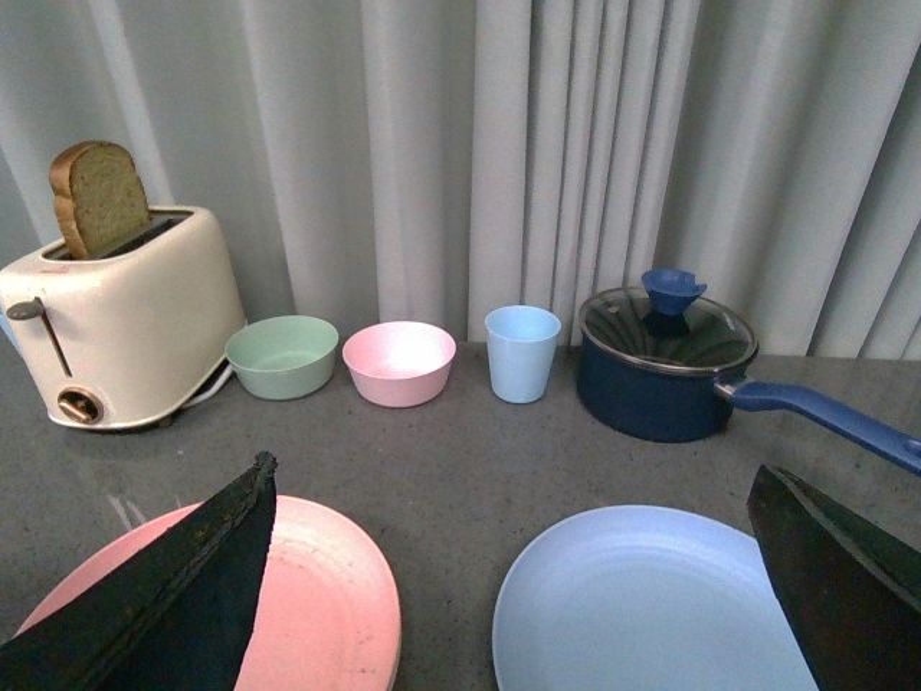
Depth-wise, along the approach, the pink plate at x=324, y=589 lies in front of the fingers by 176 mm.
The left/right displacement of the pink plate at x=324, y=589 relative to the tool tip is 100 mm to the left.
The lateral and vertical move bringing the gripper in line with the blue plate at x=648, y=605 is 118 mm to the right and 270 mm down.
In the pointing direction, the distance still to close between the jaws and the blue plate at x=648, y=605 is 172 mm.
